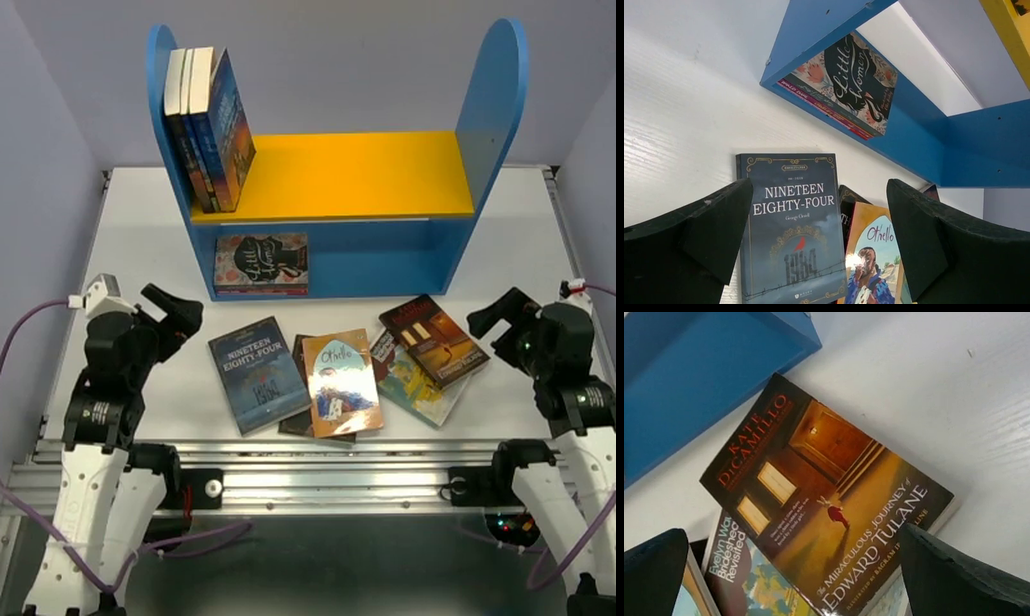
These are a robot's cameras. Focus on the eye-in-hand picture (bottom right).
With the gripper as reference, the red-brown book near <822, 493> sits to the right.
Ignoring sideways offset, the red-brown book near <822, 493> is ahead of the fingertips along the gripper's axis by 10.0 centimeters.
